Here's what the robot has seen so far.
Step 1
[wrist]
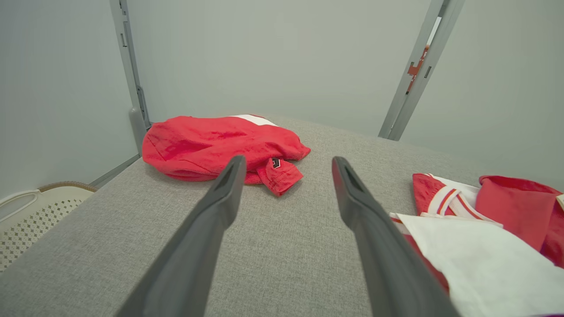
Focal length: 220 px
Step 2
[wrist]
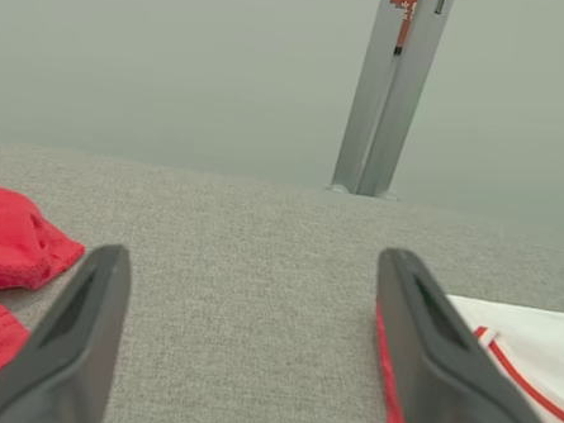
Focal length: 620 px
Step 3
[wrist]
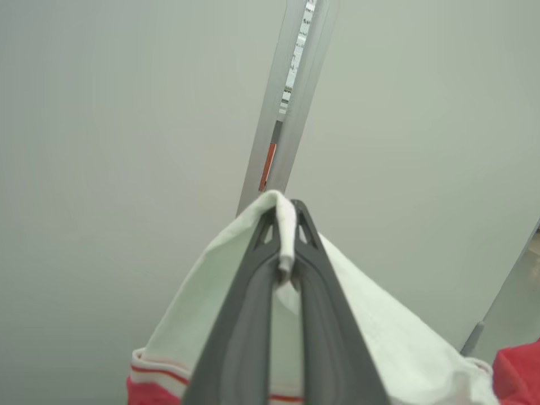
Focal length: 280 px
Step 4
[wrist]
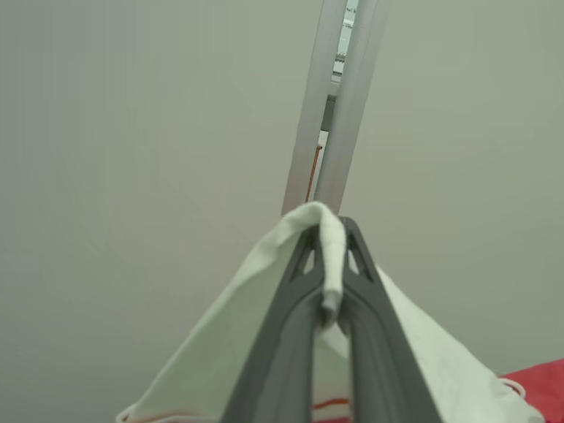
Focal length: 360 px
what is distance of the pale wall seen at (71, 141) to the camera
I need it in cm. 38.5 cm
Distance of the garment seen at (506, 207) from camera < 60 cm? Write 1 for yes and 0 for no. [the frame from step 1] 1
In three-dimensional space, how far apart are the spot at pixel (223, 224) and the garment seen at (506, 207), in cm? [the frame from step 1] 34.6 cm
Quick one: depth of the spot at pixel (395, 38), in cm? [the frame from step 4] 44.4 cm
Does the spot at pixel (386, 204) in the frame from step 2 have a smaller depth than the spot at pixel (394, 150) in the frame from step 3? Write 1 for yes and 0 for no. 1
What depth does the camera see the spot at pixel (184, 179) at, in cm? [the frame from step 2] 43.5 cm
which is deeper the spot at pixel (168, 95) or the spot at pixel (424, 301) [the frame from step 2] the spot at pixel (168, 95)
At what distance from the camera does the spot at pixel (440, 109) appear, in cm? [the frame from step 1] 66.9 cm
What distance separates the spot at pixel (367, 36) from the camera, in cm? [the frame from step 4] 43.5 cm
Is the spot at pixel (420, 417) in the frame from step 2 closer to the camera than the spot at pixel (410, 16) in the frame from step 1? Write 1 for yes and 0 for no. 1
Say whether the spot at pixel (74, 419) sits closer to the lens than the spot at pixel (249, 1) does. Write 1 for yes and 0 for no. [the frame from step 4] 0
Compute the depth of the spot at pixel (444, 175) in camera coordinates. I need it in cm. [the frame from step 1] 35.0 cm
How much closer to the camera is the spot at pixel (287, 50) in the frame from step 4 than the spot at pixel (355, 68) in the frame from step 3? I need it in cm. 6.3 cm
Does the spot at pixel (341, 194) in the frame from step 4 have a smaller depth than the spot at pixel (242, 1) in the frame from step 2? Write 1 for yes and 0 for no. 1
